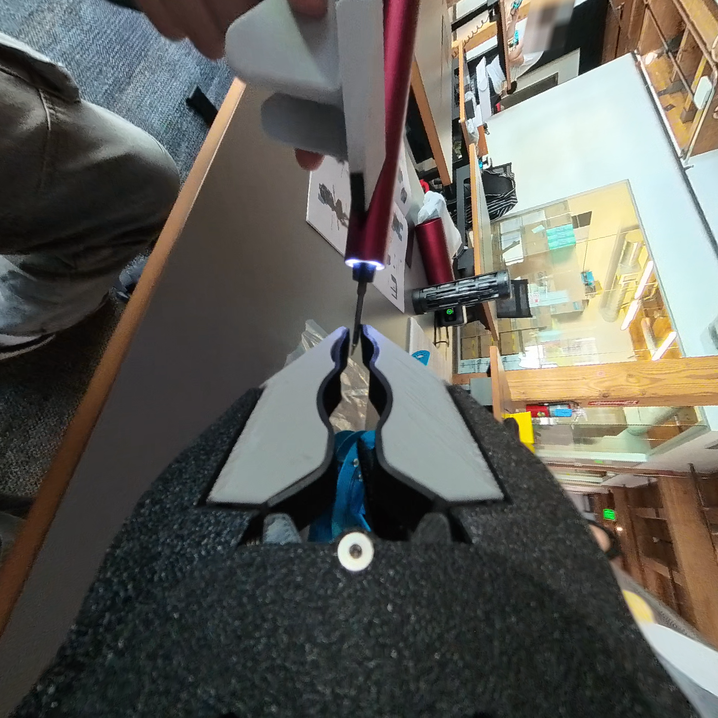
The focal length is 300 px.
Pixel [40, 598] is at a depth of 5 in.
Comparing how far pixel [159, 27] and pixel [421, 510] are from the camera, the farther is pixel [159, 27].
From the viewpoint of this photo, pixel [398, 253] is 22 in away.
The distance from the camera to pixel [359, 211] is 5 in.
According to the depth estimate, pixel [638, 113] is 178 in from the camera.
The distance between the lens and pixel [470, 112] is 94 in.
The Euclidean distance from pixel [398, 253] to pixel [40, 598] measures 23 in.
